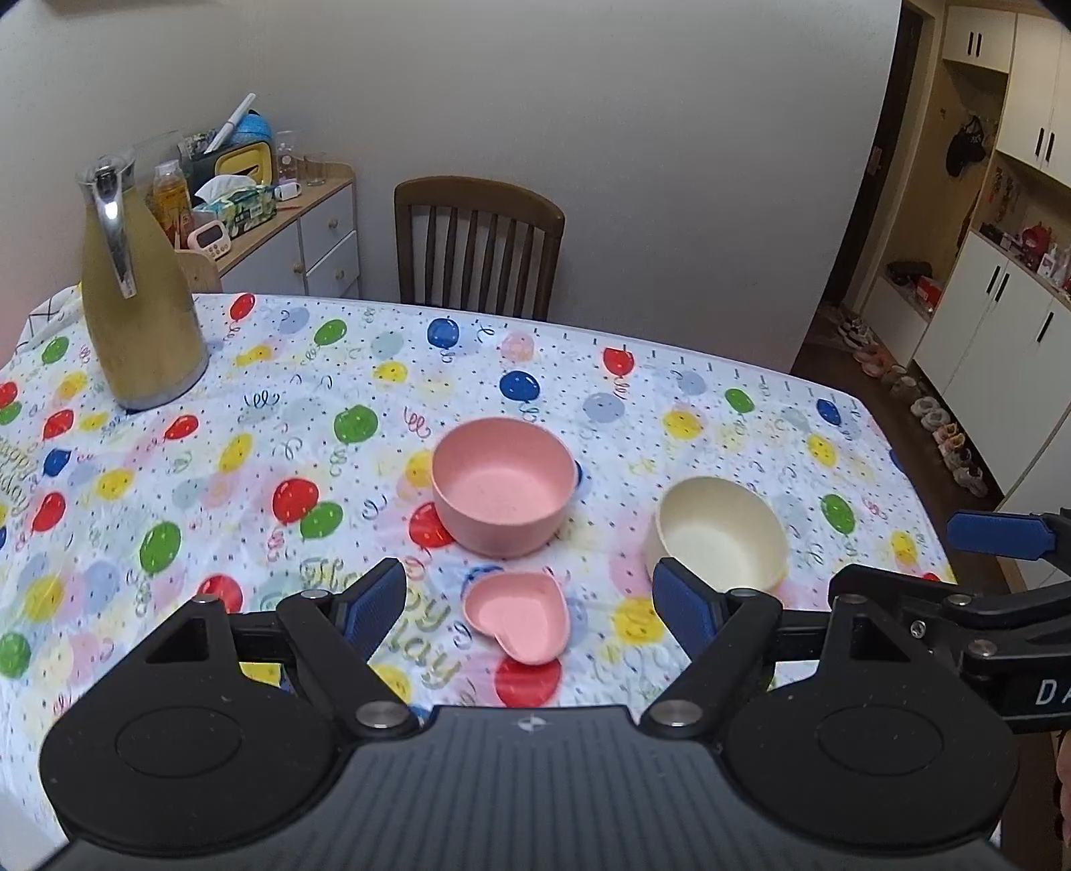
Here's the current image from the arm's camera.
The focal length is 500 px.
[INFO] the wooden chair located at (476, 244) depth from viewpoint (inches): 46.7
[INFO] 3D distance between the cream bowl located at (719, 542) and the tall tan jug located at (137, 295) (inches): 24.2
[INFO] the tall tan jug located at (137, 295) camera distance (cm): 37.7
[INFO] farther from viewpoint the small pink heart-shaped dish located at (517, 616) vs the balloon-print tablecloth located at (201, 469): balloon-print tablecloth
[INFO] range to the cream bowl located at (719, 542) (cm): 41.0
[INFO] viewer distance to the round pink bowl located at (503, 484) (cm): 42.4
